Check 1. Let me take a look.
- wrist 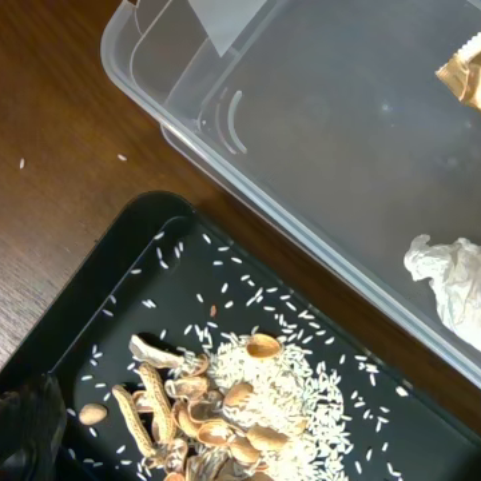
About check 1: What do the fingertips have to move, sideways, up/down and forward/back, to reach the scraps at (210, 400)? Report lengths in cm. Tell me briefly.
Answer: 4.0 cm left, 12.9 cm down and 12.2 cm forward in the gripper frame.
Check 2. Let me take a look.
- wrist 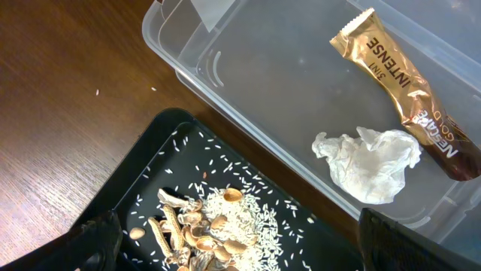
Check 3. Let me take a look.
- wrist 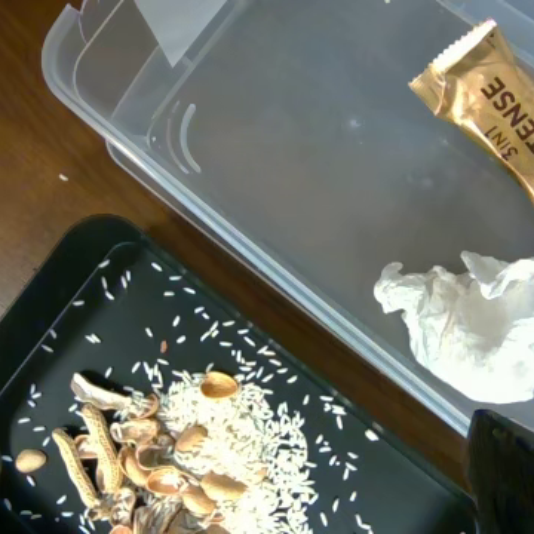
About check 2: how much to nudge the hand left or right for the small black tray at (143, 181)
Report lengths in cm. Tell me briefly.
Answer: Best guess: 11.0 cm left.
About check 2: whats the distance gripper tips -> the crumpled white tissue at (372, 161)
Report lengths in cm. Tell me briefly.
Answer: Approximately 15.3 cm.
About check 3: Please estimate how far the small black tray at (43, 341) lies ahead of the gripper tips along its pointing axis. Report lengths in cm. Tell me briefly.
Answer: Around 16.1 cm forward.
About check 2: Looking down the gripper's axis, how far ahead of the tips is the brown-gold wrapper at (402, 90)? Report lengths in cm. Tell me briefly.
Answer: Around 15.1 cm to go.
